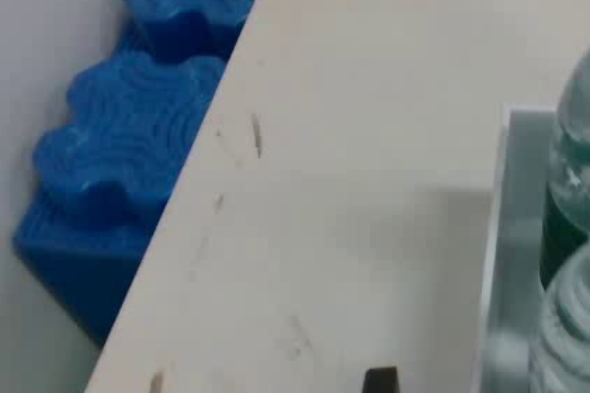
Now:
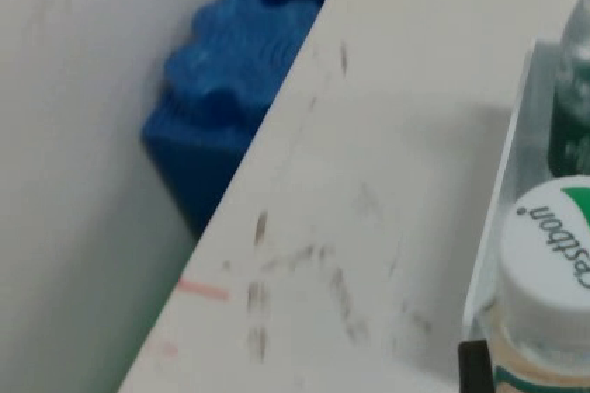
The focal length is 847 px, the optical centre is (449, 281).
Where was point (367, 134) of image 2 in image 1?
[293, 241]
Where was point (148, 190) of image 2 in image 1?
[31, 309]
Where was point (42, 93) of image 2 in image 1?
out of view
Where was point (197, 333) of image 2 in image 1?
out of view
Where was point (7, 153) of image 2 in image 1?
out of view
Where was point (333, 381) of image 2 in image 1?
out of view
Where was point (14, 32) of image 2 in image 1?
out of view
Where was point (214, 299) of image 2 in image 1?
out of view
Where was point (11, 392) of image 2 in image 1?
out of view
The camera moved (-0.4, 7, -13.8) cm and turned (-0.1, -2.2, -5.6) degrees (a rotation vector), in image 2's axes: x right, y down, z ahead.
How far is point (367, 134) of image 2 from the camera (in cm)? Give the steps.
In image 1: (293, 241)
Lens distortion: small
With the camera's turn undone = (293, 241) rotated by (0.1, 2.2, 5.6) degrees = (331, 226)
Parallax in y = 226 - 134 = 92 px
Pixels from centre = 226 - 281 = -55 px
Depth = (focal length · move down - pixels from centre · move ahead) / parallax = (847 · 7 - (-55) · (-13.8)) / 92 = (5929 - 759) / 92 = 5170 / 92 = 56.2 cm
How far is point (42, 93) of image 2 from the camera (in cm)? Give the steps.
In image 1: out of view, so can't triangulate
Estimated depth ≈ 58.9 cm
